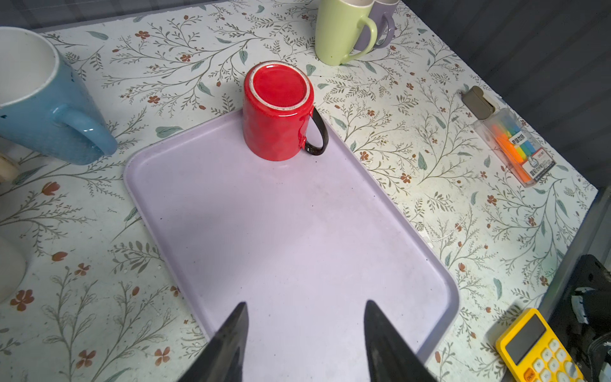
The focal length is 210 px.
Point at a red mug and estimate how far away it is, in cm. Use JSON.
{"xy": [278, 89], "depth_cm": 24.6}
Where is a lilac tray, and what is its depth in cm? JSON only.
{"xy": [291, 236], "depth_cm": 27.0}
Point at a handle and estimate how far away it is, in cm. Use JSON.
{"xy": [66, 114], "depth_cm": 18.2}
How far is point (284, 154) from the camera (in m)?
0.295
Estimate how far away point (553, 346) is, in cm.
27.3
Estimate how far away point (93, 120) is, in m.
0.187
